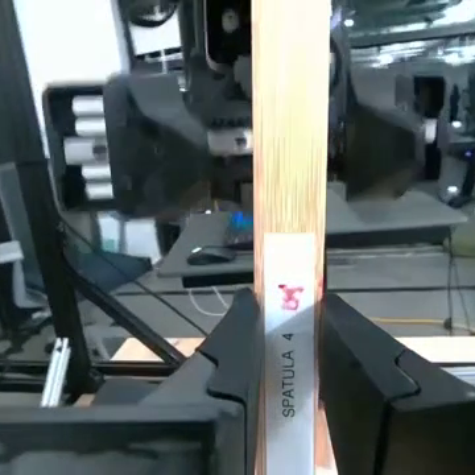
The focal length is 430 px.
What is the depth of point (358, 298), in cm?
315.1
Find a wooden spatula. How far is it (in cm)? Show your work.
Pixel: (290, 198)
Endpoints: (255, 237), (323, 237)
Size in the image = 323 - 255 = 68 px
Actual size ≈ 1.4 cm
Distance from the camera = focal length * actual size / size in the image = 430 * 1.4 / 68 = 8.9 cm
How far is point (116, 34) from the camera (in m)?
3.635
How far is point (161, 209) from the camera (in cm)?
18.0
